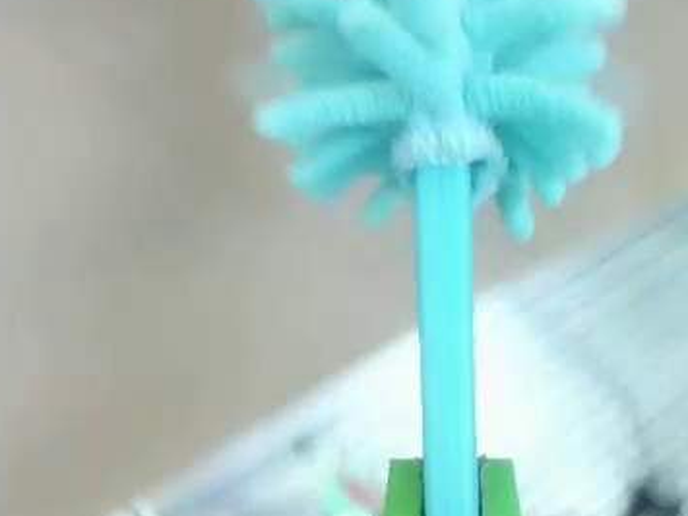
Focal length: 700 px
<question>The surface at (78,225) nearer to the lens than the surface at (396,419)? True or false?</question>
<answer>true</answer>
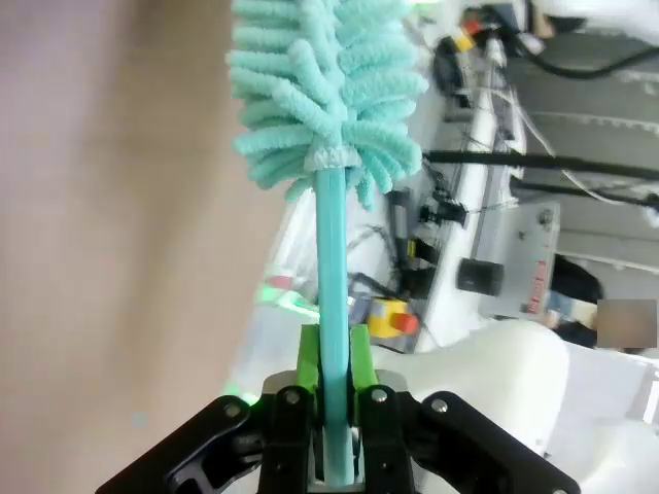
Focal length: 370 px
<question>The surface at (155,385) nearer to the lens than the surface at (30,152)? True or false?</question>
<answer>false</answer>
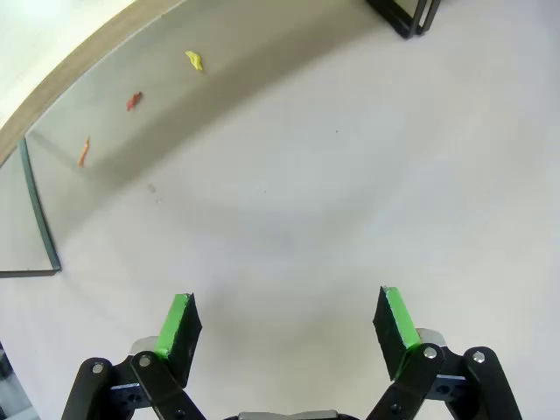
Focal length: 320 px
<question>The surface at (526,144) nearer to the lens than the surface at (150,86)? True or false?</question>
<answer>true</answer>
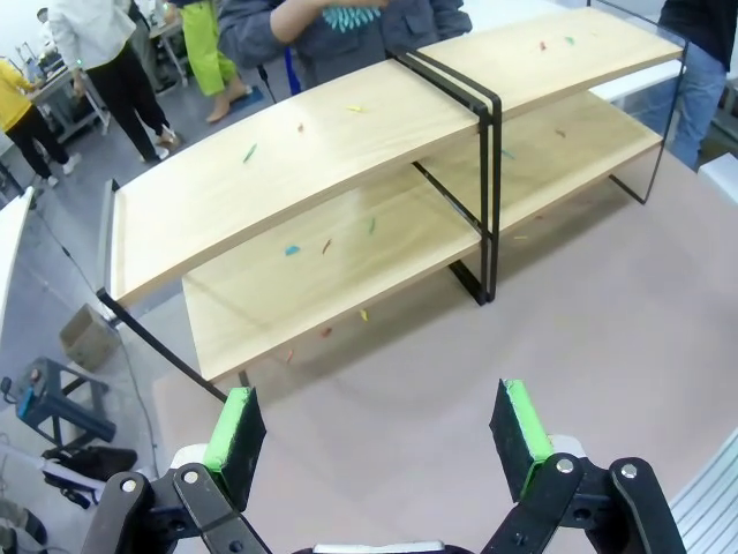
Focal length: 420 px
<question>The surface at (501,426) nearer to the lens than the surface at (695,466)? True or false?</question>
<answer>true</answer>
